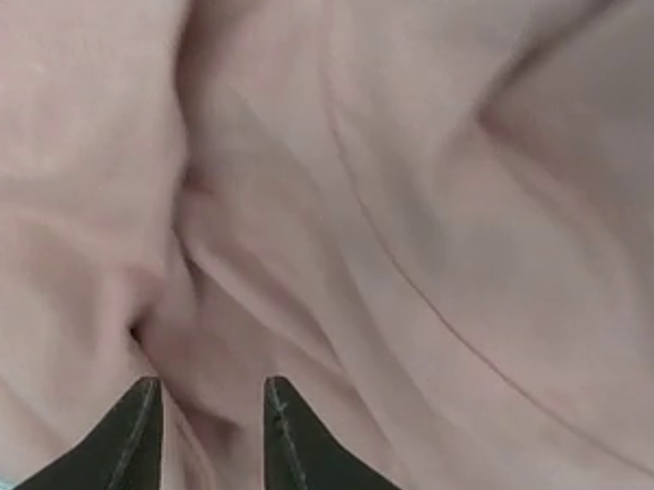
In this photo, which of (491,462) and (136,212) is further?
(491,462)

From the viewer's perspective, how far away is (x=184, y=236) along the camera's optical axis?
0.24 metres

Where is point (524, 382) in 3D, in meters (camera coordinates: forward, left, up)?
(0.229, -0.051, -0.036)

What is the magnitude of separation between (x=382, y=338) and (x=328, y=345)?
1.6 cm

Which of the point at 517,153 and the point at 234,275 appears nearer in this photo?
the point at 517,153

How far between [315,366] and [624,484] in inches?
3.40

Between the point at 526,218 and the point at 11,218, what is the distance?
0.415 feet

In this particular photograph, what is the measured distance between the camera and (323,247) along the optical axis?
233mm

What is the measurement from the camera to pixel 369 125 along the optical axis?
0.22 meters

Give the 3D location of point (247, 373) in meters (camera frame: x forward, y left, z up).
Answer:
(0.241, 0.023, -0.037)

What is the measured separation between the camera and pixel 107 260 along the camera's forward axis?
215 millimetres

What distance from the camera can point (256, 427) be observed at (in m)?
0.24

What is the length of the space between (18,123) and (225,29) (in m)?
0.06

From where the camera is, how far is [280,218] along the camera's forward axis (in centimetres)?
23.4

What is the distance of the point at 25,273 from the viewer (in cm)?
20.7

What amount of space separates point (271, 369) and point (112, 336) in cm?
5.3

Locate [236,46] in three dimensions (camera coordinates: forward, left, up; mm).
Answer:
(220, 24, 51)

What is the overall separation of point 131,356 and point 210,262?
0.04 meters

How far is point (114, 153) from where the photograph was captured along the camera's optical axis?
21.1 centimetres

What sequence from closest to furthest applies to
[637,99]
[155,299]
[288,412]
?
[288,412], [637,99], [155,299]

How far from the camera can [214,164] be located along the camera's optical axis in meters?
0.23

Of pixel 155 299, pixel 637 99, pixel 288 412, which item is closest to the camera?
pixel 288 412

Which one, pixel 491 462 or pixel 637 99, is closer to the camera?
pixel 637 99
